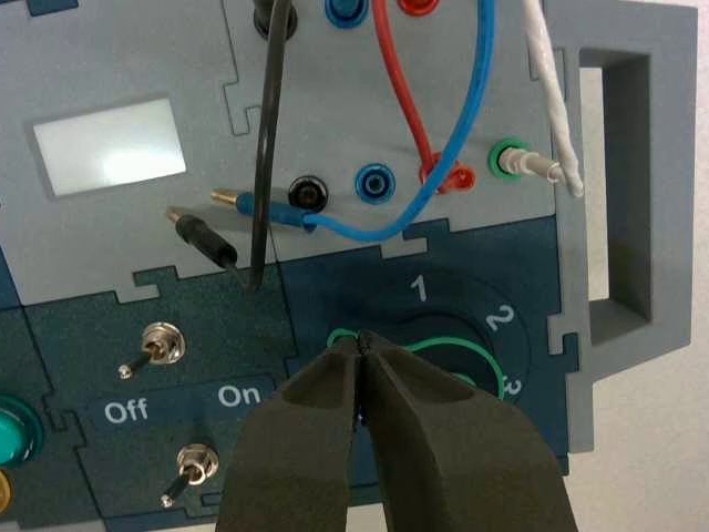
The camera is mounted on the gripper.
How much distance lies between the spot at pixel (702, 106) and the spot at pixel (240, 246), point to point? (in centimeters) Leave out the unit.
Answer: 23.6
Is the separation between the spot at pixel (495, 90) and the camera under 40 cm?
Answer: yes
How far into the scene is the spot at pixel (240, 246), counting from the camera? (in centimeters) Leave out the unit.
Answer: 16.4
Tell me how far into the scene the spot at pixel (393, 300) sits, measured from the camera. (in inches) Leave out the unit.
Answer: 6.8
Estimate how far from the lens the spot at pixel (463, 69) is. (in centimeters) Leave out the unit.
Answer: 15.2
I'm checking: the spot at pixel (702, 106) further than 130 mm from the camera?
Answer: yes
